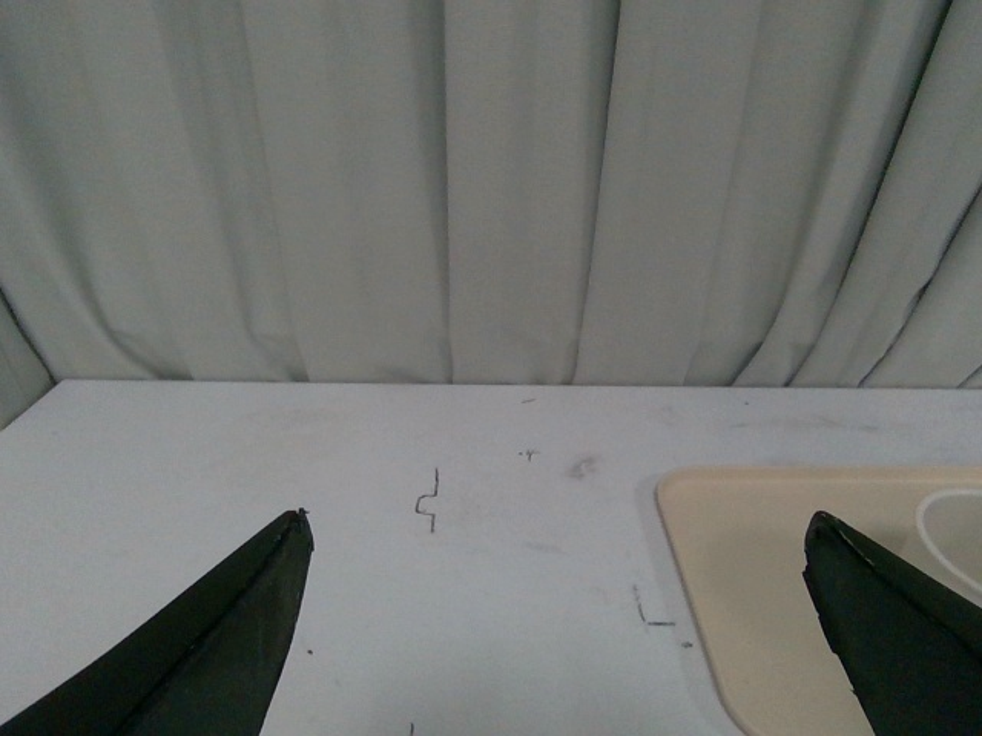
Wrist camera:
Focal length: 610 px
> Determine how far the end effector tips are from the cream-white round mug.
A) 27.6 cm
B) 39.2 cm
B
